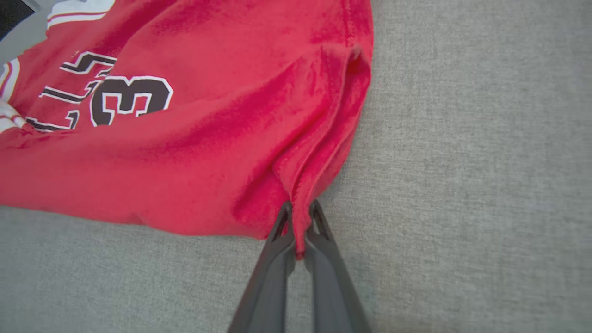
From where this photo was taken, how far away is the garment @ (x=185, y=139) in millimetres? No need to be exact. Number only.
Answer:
132
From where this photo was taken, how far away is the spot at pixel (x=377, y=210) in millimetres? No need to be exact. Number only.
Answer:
106
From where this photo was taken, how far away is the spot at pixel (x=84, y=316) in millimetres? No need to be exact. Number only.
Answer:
126
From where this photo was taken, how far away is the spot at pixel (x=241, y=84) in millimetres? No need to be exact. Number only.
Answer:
142
